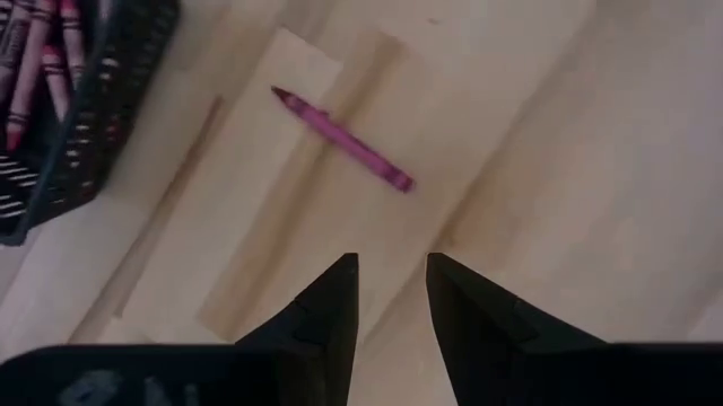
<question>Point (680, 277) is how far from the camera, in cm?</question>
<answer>Approximately 19.2 centimetres</answer>
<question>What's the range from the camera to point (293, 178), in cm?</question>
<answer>Approximately 20.8 centimetres</answer>
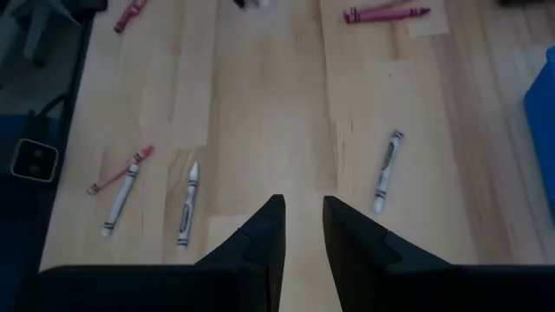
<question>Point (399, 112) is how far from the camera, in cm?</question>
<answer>Approximately 28.7 centimetres</answer>
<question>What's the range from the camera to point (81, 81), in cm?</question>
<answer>Approximately 38.8 centimetres</answer>
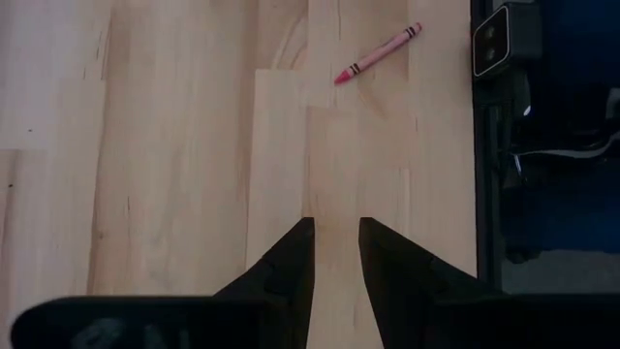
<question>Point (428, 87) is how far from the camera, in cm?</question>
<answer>Approximately 28.2 centimetres</answer>
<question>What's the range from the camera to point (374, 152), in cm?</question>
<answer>Approximately 27.7 centimetres</answer>
